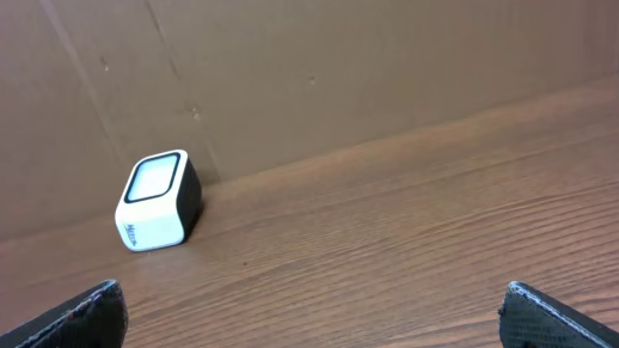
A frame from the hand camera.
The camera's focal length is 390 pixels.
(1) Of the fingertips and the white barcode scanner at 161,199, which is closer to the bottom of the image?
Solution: the fingertips
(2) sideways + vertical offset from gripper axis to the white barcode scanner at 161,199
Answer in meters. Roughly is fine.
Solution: left by 0.19 / down by 0.18
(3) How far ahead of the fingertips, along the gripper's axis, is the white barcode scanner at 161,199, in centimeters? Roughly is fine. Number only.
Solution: 36
